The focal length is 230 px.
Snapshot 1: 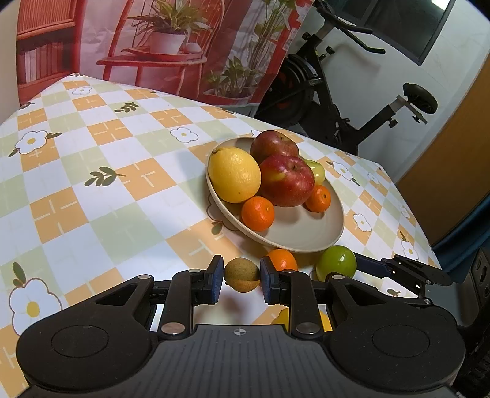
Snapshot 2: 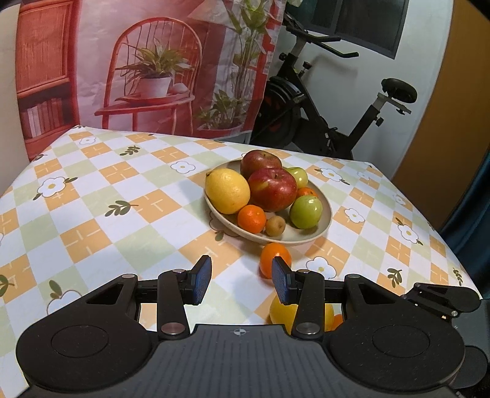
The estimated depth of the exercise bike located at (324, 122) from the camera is 1.058 m.
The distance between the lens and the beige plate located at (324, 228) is 0.305 m.
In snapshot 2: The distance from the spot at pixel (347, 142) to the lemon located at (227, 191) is 1.094 m.
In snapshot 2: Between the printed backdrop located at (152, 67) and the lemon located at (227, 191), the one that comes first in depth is the lemon.
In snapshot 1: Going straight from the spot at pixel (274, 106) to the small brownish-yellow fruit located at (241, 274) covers 1.372 m.
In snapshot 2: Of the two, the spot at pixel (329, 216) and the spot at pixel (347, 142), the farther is the spot at pixel (347, 142).
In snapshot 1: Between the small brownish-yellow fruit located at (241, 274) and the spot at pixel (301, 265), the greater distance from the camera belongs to the spot at pixel (301, 265).
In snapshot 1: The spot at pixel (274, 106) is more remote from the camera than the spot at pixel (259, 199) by 1.082 m.
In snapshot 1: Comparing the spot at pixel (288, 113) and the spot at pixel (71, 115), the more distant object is the spot at pixel (288, 113).
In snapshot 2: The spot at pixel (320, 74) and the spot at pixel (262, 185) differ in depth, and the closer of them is the spot at pixel (262, 185).
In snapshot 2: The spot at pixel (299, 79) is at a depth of 1.167 m.
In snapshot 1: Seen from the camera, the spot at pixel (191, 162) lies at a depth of 0.293 m.
